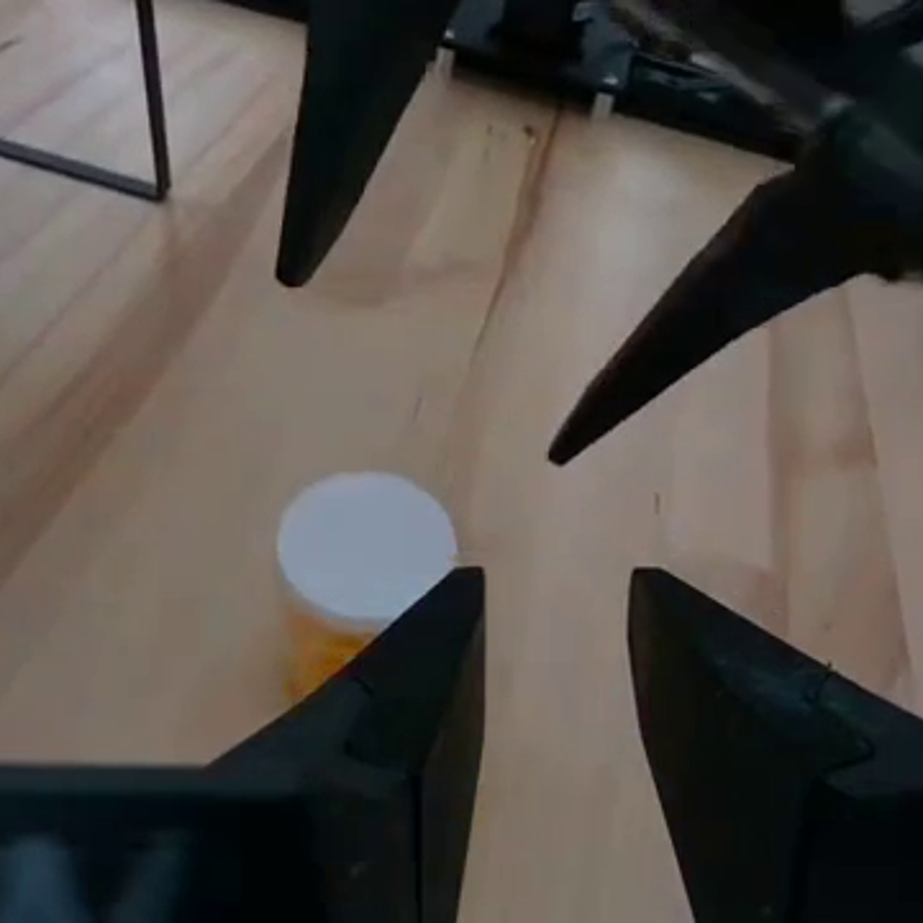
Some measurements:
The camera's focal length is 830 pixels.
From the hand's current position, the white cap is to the left.
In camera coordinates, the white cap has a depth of 8.1 inches.
